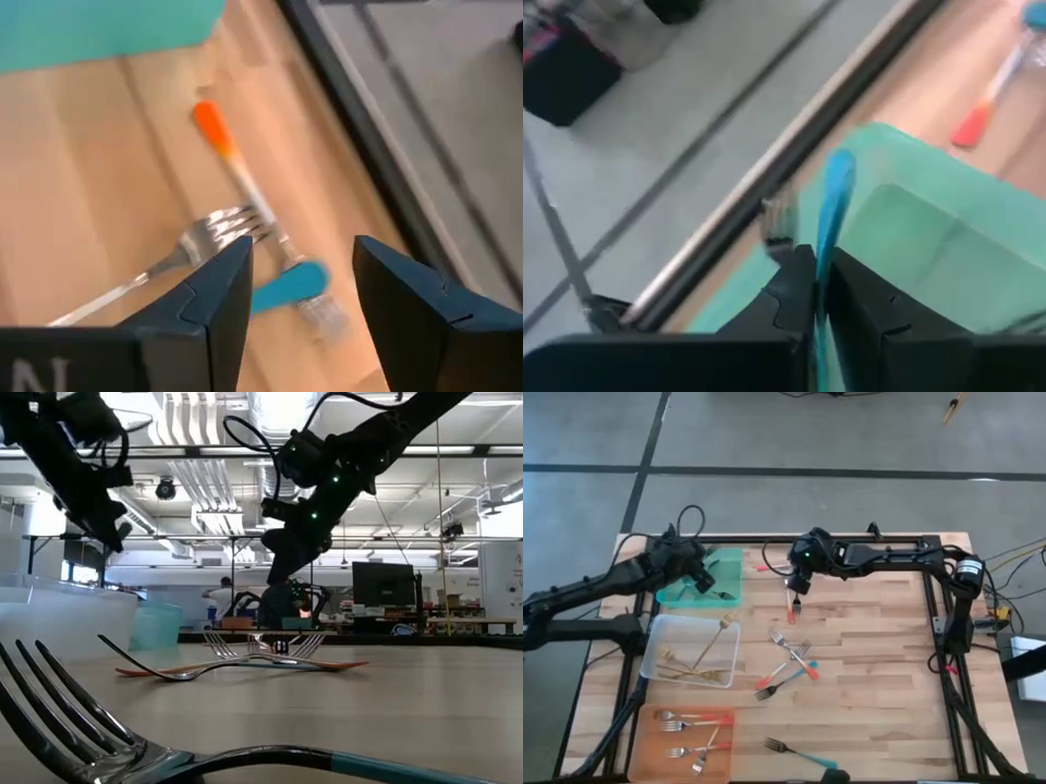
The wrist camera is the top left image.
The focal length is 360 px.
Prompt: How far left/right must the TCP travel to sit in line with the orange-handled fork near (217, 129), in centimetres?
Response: Left 5.2 centimetres.

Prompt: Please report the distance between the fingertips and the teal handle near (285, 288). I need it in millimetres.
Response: Roughly 110 millimetres.

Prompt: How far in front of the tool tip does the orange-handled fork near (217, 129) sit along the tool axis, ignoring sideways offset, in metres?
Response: Roughly 0.144 metres.

